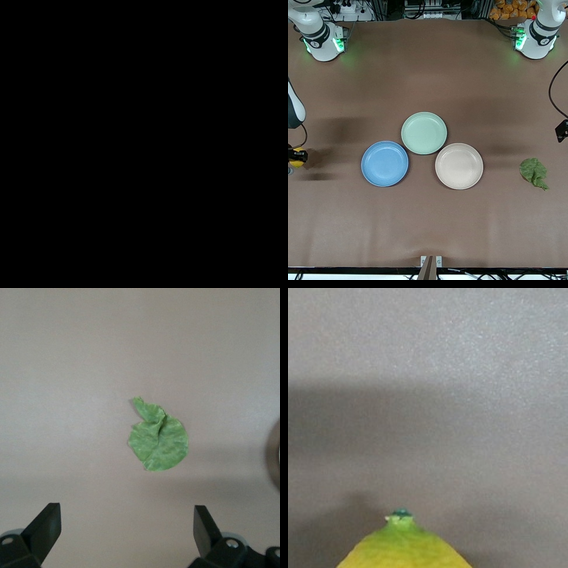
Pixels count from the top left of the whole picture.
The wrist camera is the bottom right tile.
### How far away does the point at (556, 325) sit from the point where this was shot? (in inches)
7.0 in

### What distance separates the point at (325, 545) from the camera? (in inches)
7.2 in

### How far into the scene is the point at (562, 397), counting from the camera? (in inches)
7.1 in

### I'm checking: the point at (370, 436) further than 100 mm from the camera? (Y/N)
Y

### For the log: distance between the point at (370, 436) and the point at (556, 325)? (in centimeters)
8.5 cm

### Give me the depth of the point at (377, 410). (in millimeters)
179 mm

